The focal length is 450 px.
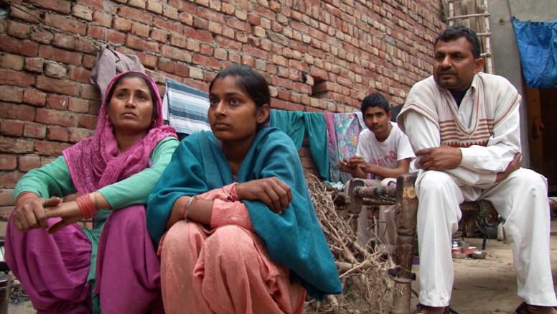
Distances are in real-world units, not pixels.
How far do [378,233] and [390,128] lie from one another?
100 centimetres

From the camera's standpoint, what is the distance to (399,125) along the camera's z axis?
2.87 metres

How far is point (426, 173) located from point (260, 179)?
1.13m

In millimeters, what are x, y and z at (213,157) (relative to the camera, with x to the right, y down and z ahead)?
(-259, 0, 1800)

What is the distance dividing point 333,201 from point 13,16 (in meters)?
2.65

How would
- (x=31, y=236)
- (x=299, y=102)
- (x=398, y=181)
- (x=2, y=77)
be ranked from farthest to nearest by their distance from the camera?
(x=299, y=102)
(x=2, y=77)
(x=398, y=181)
(x=31, y=236)

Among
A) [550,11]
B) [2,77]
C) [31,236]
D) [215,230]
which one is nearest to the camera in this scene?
[215,230]

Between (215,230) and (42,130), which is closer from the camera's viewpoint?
(215,230)

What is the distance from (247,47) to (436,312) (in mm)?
3213

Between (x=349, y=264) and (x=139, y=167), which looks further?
(x=349, y=264)

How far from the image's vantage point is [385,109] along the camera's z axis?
13.9 ft

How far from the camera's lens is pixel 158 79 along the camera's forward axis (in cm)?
370

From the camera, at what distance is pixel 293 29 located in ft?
16.5

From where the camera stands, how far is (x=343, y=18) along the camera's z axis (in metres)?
5.73

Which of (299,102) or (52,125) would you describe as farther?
(299,102)

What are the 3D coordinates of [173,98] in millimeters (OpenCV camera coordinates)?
(-861, -482, 3697)

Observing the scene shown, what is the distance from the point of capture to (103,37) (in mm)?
3395

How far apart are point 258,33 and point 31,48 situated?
87.3 inches

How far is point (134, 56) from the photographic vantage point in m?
3.46

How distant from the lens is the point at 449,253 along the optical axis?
2.10 meters

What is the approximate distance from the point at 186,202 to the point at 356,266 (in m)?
1.22

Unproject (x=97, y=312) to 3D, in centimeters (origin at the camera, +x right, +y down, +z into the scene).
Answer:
(-73, 63, 183)

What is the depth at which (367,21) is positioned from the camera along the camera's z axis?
20.1ft
